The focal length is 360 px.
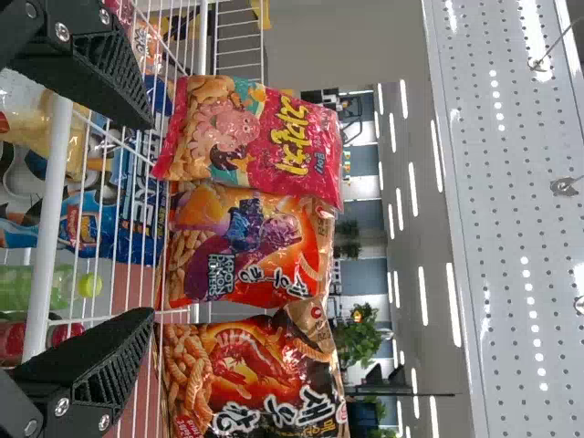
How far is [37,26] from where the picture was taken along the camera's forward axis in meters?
0.09

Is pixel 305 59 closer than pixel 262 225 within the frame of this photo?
No

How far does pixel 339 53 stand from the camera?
220.3 centimetres

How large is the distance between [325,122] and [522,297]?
336 millimetres

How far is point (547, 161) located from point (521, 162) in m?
0.03

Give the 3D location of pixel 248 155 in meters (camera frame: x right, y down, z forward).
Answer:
(-0.057, -0.074, 0.432)

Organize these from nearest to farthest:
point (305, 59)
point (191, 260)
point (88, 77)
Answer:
1. point (88, 77)
2. point (191, 260)
3. point (305, 59)

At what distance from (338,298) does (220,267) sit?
7.28 m

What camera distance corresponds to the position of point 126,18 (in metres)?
0.53

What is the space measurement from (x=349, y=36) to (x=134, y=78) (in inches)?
87.27

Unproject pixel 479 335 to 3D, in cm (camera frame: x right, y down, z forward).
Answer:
(21.8, 14.1, 42.5)

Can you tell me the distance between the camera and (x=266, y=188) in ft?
1.43

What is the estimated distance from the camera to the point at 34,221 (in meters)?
0.42

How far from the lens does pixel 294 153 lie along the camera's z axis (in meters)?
0.45

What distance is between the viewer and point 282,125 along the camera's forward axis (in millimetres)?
465

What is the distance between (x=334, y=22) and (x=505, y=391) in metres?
2.02

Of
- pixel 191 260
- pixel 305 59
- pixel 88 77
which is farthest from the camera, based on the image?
pixel 305 59

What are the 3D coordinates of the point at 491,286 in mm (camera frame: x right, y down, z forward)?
(237, 84, 434)

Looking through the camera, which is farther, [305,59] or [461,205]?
[305,59]

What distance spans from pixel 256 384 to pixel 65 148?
289 millimetres

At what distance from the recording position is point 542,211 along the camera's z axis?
0.44m

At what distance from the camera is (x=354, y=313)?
24.018 ft

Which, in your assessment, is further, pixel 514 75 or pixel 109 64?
pixel 514 75
